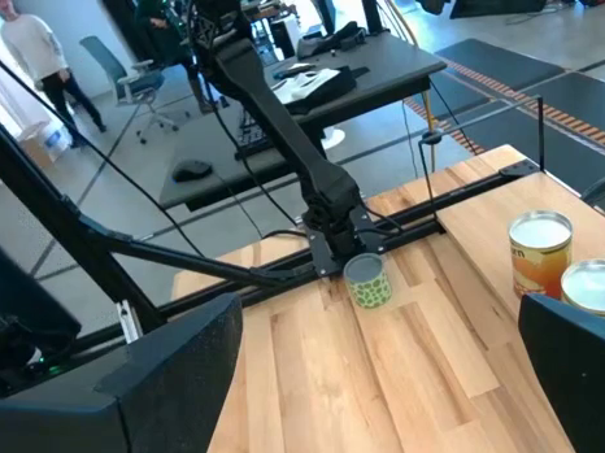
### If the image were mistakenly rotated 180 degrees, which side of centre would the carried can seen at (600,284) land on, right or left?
Left.

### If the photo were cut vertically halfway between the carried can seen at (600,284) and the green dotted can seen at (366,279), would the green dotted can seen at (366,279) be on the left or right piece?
Left.

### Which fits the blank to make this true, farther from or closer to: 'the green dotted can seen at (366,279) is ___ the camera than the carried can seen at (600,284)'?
Farther from.

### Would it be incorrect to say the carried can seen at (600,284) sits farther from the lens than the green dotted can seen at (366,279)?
Yes.

